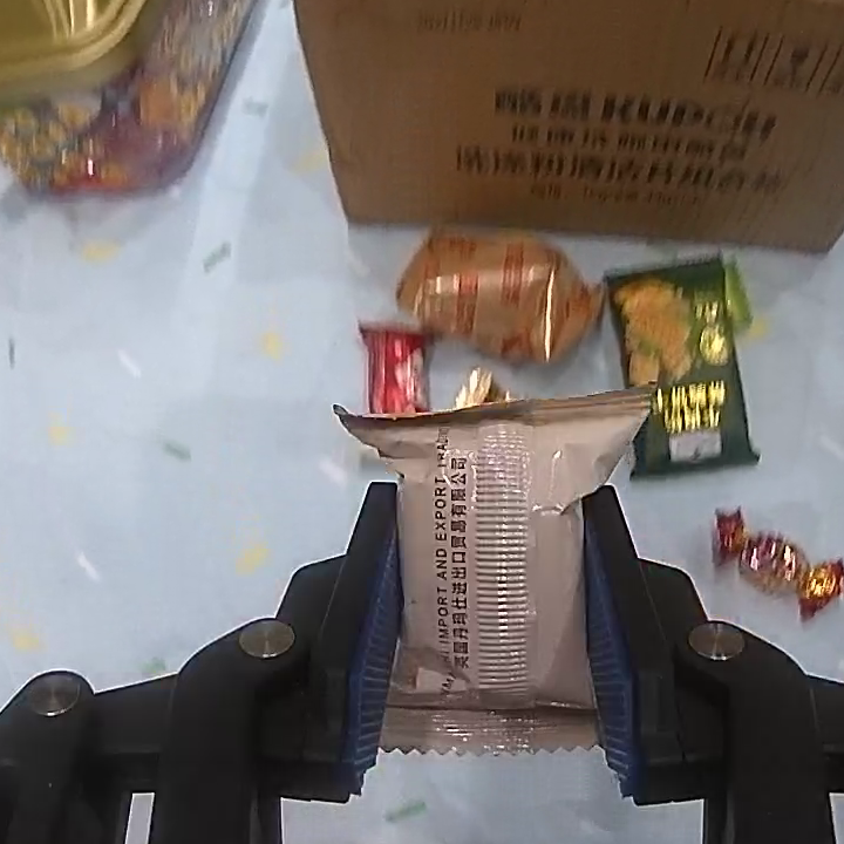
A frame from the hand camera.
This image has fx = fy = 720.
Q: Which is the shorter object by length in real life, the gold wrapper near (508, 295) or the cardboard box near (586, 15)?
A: the gold wrapper
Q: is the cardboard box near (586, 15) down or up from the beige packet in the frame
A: up
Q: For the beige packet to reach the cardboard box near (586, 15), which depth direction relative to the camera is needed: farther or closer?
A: farther
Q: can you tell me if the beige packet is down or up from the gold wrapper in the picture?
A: down
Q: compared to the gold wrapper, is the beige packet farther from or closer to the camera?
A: closer
